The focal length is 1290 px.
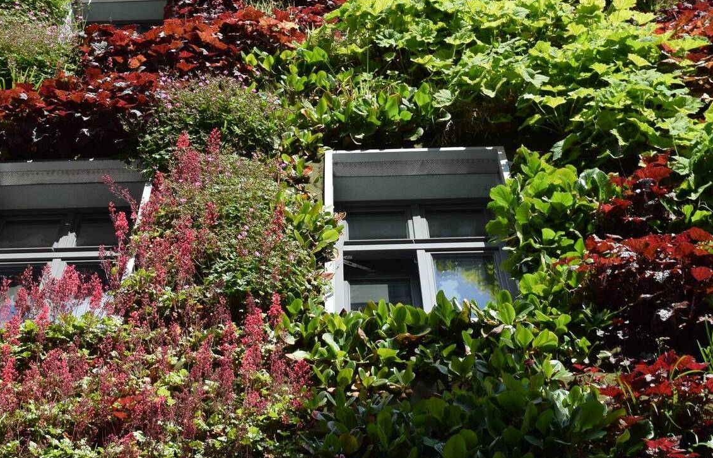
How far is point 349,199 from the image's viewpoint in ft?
23.1

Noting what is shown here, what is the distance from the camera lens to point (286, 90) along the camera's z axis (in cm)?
769

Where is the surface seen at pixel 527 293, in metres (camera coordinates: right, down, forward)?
(0.76, 0.28, 5.77)

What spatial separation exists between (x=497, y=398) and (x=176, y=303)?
1.64 meters

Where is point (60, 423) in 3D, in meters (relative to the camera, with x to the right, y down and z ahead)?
(-1.19, 0.78, 5.15)

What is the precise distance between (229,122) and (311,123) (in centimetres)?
50

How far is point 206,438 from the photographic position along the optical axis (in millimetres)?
5010

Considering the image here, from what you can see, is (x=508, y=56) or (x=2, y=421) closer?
(x=2, y=421)

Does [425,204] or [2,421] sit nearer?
[2,421]

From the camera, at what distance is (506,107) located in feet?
23.8

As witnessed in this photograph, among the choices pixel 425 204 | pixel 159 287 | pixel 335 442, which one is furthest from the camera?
pixel 425 204

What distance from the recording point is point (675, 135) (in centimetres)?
670

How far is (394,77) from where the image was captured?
7.78 meters

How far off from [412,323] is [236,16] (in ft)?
11.4

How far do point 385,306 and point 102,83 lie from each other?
264cm

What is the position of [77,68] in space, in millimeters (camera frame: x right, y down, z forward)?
(-1794, -1030, 8160)

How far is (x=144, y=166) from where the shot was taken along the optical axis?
695 cm

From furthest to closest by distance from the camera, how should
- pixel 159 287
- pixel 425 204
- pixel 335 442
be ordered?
pixel 425 204 > pixel 159 287 > pixel 335 442

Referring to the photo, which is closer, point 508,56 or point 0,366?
point 0,366

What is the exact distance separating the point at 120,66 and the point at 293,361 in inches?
129

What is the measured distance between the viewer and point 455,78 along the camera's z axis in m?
7.36

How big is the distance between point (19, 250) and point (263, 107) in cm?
161

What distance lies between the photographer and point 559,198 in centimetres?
623
